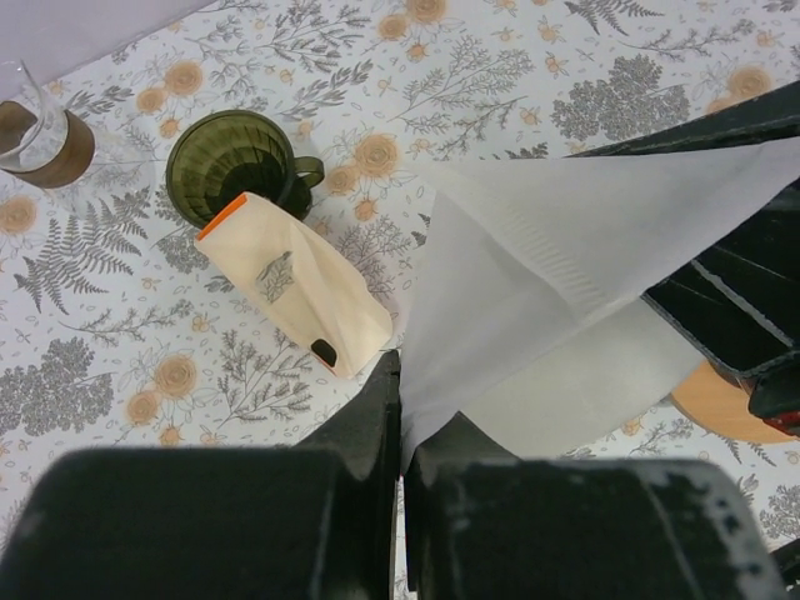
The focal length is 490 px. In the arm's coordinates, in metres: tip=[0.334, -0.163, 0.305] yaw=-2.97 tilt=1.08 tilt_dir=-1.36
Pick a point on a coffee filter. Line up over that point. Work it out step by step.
Coffee filter: at (550, 251)
Spot straight below the gripper: (428, 392)
Gap right in the picture ≈ 0.038 m
Gap up in the picture ≈ 0.022 m
Picture right, in the arm's axes = (cos(yaw), sin(yaw)) = (cos(-2.97), sin(-2.97)) = (-0.985, -0.171)
Picture up, in the arm's axes = (-sin(yaw), cos(yaw)) = (0.171, -0.985)
Move = gap right · picture right + gap up · picture up = 0.038 · (-0.985, -0.171) + 0.022 · (0.171, -0.985) = (-0.034, -0.028) m
New position = tip + move = (0.334, -0.163) + (-0.034, -0.028) = (0.300, -0.191) m
Distance to move = √((-0.034)² + (-0.028)²) = 0.044 m
Lined up before the move (within 0.02 m)? 0.044 ≥ 0.02, so no
